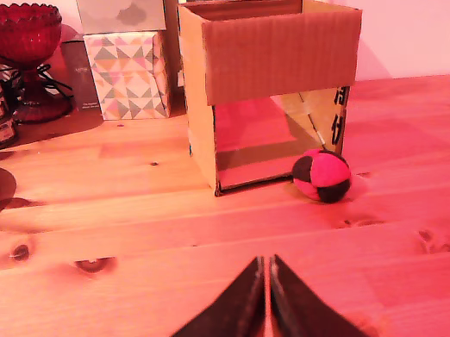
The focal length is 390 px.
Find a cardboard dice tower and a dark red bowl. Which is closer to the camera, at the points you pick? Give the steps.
Cardboard dice tower: pixel (278, 55), depth ≈ 35.5 cm
Dark red bowl: pixel (27, 34), depth ≈ 50.8 cm
Comparison: 35.5 < 50.8
Closer to the camera: cardboard dice tower
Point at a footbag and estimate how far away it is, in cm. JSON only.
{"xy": [321, 175], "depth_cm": 38.3}
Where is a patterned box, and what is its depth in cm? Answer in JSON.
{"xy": [130, 75], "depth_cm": 56.4}
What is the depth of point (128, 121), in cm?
58.3
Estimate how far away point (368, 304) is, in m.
0.29
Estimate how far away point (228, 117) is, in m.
0.46
